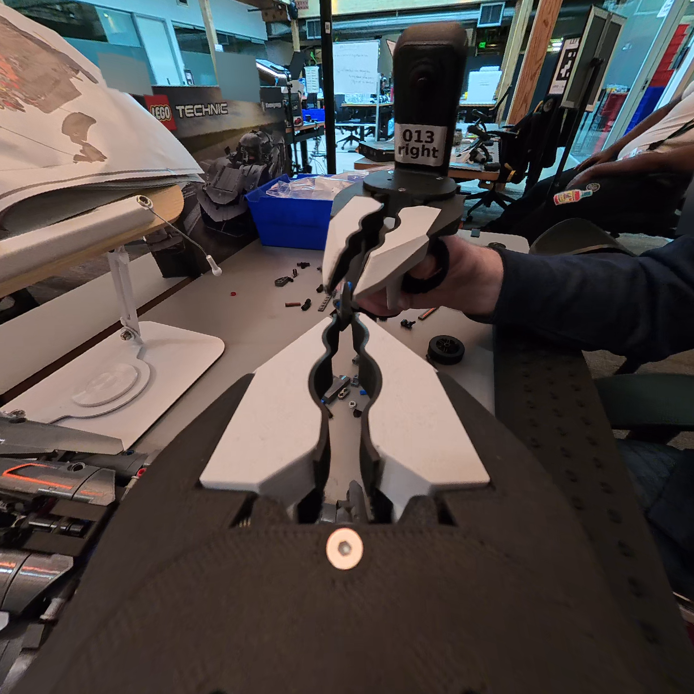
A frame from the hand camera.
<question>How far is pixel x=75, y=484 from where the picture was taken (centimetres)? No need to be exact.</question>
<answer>18 centimetres</answer>
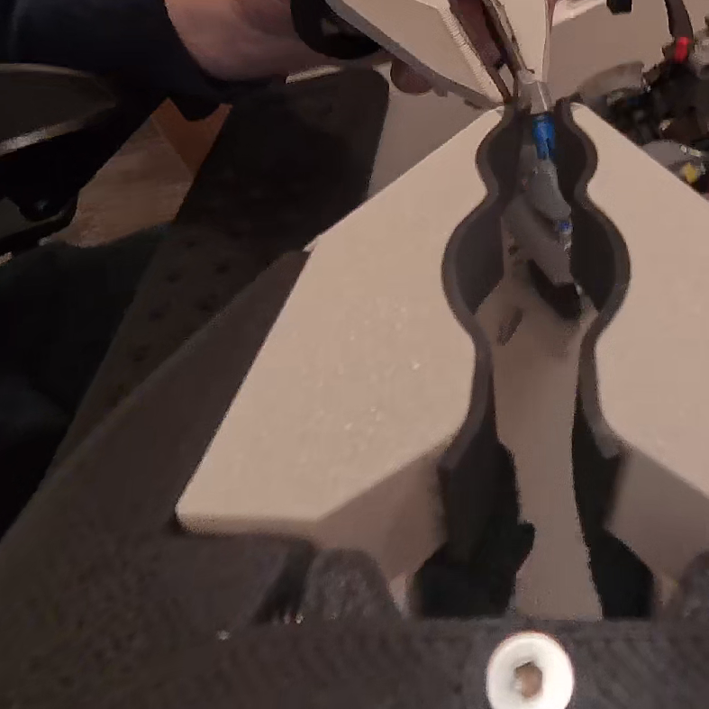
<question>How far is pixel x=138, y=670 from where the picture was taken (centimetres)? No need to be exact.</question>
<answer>7 centimetres</answer>
